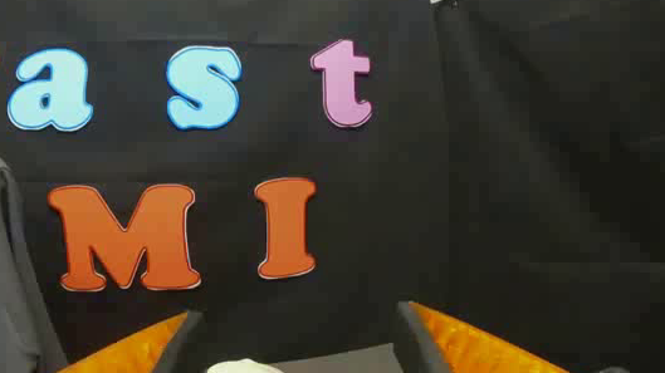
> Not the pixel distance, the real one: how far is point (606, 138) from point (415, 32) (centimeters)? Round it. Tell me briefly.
Somewhere around 81 centimeters.
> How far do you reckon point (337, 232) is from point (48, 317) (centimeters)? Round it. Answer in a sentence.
It's about 91 centimeters.
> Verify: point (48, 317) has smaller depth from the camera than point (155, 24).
Yes
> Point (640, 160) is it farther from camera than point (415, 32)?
No
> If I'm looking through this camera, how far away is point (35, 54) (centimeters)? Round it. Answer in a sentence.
It's about 84 centimeters away.
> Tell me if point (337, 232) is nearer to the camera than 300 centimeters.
Yes
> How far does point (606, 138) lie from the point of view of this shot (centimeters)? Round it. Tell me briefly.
Somewhere near 92 centimeters.
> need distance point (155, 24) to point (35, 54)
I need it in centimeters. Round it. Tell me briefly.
Straight line: 36 centimeters.
